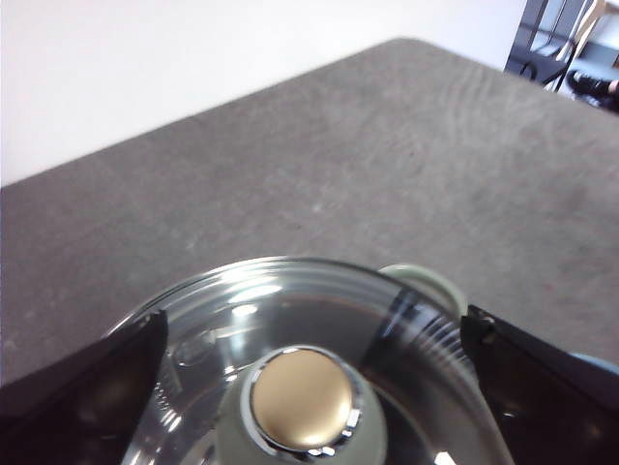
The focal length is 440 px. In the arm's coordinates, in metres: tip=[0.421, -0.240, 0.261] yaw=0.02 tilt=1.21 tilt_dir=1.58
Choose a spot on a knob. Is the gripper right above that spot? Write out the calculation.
Knob: at (301, 399)
Going straight down, the gripper lands at: (313, 413)
Error right in the image ≈ -0.005 m
Error up in the image ≈ 0.005 m
Image right, in the arm's axes = (cos(yaw), sin(yaw)) = (cos(0.02), sin(0.02)) = (1.000, 0.020)
Image up, in the arm's axes = (-sin(yaw), cos(yaw)) = (-0.020, 1.000)
Move = error right × image right + error up × image up = -0.005 × (1.000, 0.020) + 0.005 × (-0.020, 1.000) = (-0.005, 0.005) m
New position = tip + move = (0.421, -0.240) + (-0.005, 0.005) = (0.416, -0.235) m
Length of the move = √((-0.005)² + 0.005²) = 0.007 m
Lined up (within 0.02 m)? 0.007 < 0.02, so yes
